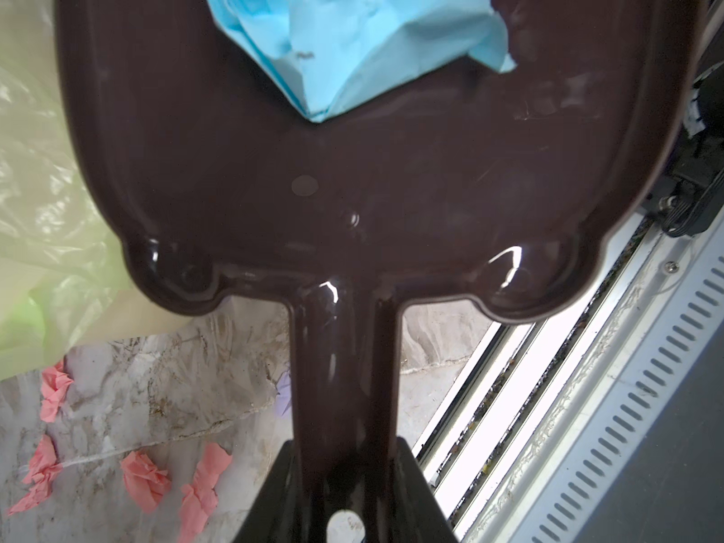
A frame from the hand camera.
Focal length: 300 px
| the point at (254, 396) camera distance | 315 millimeters |
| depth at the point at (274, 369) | 316 millimeters |
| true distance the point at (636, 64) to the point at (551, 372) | 271 millimeters |
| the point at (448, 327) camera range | 301 millimeters |
